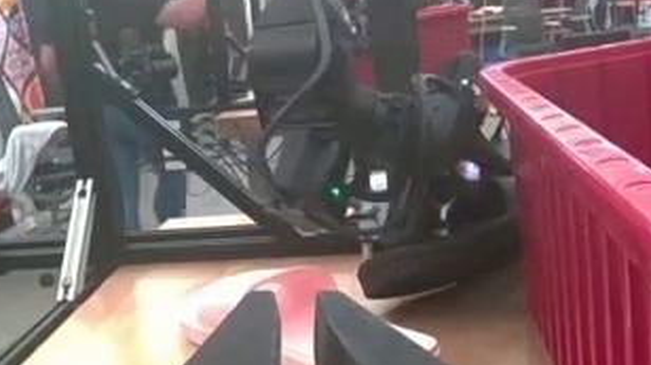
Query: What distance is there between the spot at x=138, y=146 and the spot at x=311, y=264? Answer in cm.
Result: 25.9 centimeters.
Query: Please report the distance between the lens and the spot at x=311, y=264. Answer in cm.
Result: 74.9 centimeters.
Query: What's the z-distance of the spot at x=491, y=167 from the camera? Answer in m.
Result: 0.645 meters.
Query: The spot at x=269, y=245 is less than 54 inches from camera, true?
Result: Yes.
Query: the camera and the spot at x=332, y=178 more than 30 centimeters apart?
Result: Yes.
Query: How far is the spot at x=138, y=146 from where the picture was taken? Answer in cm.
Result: 81.7 centimeters.
